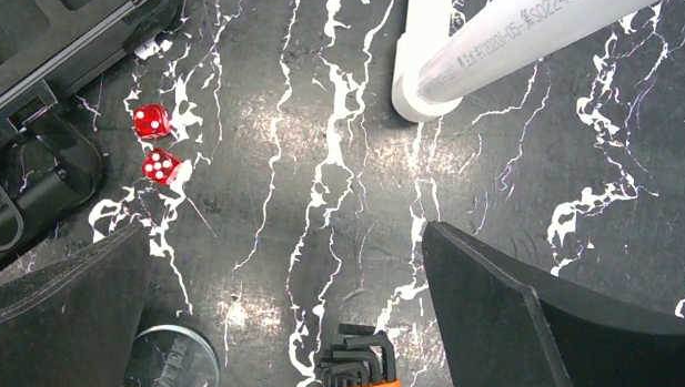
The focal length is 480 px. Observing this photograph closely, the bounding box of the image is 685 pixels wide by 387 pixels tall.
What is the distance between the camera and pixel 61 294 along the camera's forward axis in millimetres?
87

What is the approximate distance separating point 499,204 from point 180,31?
22.9 cm

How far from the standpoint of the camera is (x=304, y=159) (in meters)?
0.30

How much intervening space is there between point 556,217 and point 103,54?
0.29 meters

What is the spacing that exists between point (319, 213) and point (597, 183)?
0.579 feet

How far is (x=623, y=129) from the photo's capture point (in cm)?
32.0

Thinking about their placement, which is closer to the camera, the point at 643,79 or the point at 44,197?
the point at 44,197

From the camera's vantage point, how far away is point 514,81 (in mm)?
313

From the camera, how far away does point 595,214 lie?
12.55 inches

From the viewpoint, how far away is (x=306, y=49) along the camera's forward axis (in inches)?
11.84

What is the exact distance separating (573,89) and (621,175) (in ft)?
0.20

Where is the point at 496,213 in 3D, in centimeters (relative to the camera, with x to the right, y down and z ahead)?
(9.6, 1.2, 31.3)

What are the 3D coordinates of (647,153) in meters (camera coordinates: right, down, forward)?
(0.191, -0.026, 0.321)

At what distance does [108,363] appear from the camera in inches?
4.34

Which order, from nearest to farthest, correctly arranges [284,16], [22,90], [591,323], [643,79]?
[591,323] → [22,90] → [284,16] → [643,79]

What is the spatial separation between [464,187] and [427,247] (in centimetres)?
17.1

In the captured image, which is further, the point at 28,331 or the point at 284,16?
the point at 284,16

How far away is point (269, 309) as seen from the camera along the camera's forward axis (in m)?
0.30

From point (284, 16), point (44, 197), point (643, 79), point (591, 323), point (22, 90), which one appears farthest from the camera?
point (643, 79)

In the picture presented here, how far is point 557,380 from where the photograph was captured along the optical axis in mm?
80

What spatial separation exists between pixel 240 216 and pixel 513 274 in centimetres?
22.0

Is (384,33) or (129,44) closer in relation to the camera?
(129,44)

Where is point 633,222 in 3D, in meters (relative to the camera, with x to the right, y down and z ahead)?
(0.181, 0.018, 0.321)
